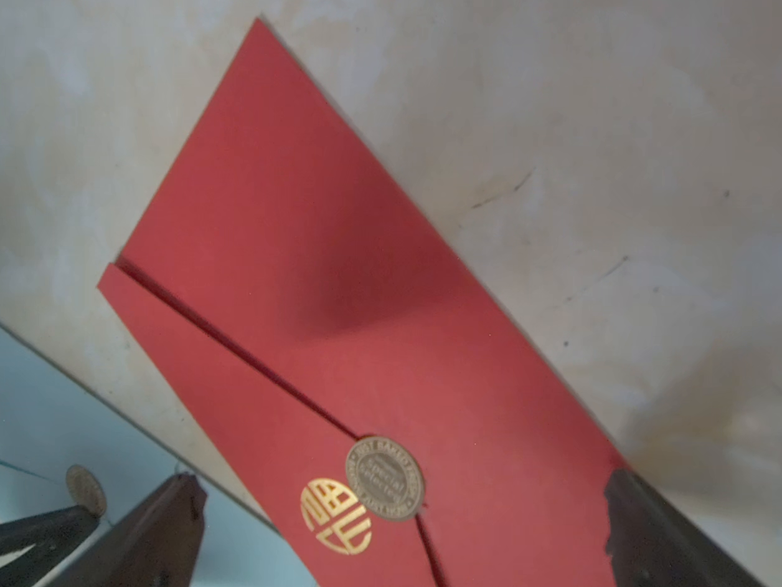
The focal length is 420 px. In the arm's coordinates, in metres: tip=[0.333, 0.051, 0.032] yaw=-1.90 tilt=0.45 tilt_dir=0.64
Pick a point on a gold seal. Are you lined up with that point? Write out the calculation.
Gold seal: pixel (386, 482)
Going straight down, the gripper lands at: (436, 427)
Offset right in the picture ≈ -0.016 m
Offset up in the picture ≈ -0.021 m
Picture right, in the arm's axes = (cos(yaw), sin(yaw)) = (cos(-1.90), sin(-1.90)) = (-0.323, -0.946)
Picture up, in the arm's axes = (-sin(yaw), cos(yaw)) = (0.946, -0.323)
Move = offset right × picture right + offset up × picture up = -0.016 × (-0.323, -0.946) + (-0.021) × (0.946, -0.323) = (-0.015, 0.022) m
Target = tip + move = (0.333, 0.051) + (-0.015, 0.022) = (0.318, 0.073) m
Length of the move = √((-0.015)² + 0.022²) = 0.027 m
Lined up (within 0.02 m)? 0.027 ≥ 0.02, so no
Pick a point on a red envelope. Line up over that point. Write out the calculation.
Red envelope: pixel (320, 328)
Going straight down, the gripper lands at: (436, 427)
Offset right in the picture ≈ -0.036 m
Offset up in the picture ≈ 0.022 m
Picture right, in the arm's axes = (cos(yaw), sin(yaw)) = (cos(-1.90), sin(-1.90)) = (-0.323, -0.946)
Picture up, in the arm's axes = (-sin(yaw), cos(yaw)) = (0.946, -0.323)
Move = offset right × picture right + offset up × picture up = -0.036 × (-0.323, -0.946) + 0.022 × (0.946, -0.323) = (0.032, 0.027) m
Target = tip + move = (0.333, 0.051) + (0.032, 0.027) = (0.365, 0.078) m
Length of the move = √(0.032² + 0.027²) = 0.042 m
Lined up already (within 0.02 m)? 0.042 ≥ 0.02, so no
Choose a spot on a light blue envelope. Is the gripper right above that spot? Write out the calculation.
Light blue envelope: pixel (25, 425)
Going straight down, the gripper lands at: (436, 427)
Offset right in the picture ≈ -0.196 m
Offset up in the picture ≈ -0.048 m
Picture right, in the arm's axes = (cos(yaw), sin(yaw)) = (cos(-1.90), sin(-1.90)) = (-0.323, -0.946)
Picture up, in the arm's axes = (-sin(yaw), cos(yaw)) = (0.946, -0.323)
Move = offset right × picture right + offset up × picture up = -0.196 × (-0.323, -0.946) + (-0.048) × (0.946, -0.323) = (0.018, 0.201) m
Target = tip + move = (0.333, 0.051) + (0.018, 0.201) = (0.351, 0.252) m
Length of the move = √(0.018² + 0.201²) = 0.202 m
Lined up (within 0.02 m)? 0.202 ≥ 0.02, so no
